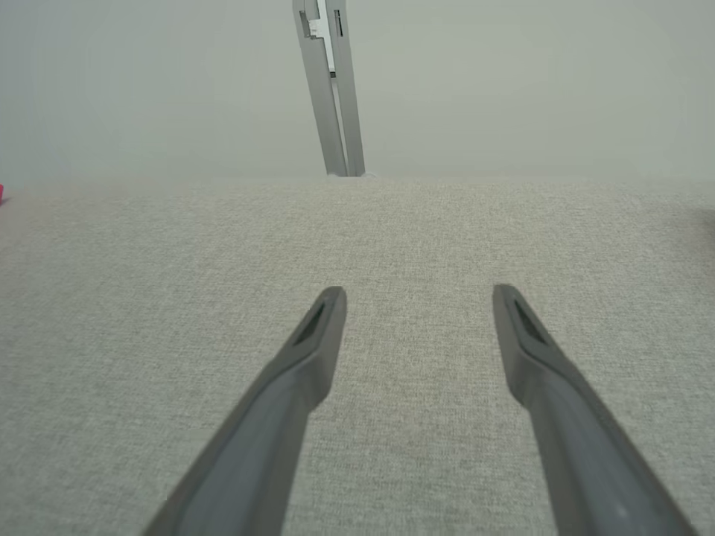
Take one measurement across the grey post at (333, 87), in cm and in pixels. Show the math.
True size ≈ 7.8 cm
Opposite edges: (309, 90), (354, 85)
Size in the image = √((354 - 309)² + (90 - 85)²) = 45 px
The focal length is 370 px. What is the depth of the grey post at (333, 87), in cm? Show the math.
Depth = focal length · true size / size in the image = 370 · 7.8 / 45 = 64.1 cm
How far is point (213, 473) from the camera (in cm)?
5.7
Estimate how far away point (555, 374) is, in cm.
7.7
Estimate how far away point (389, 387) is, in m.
0.175
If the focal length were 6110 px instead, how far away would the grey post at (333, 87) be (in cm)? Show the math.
Depth = focal length · true size / size in the image = 6110 · 7.8 / 45 = 1059.1 cm
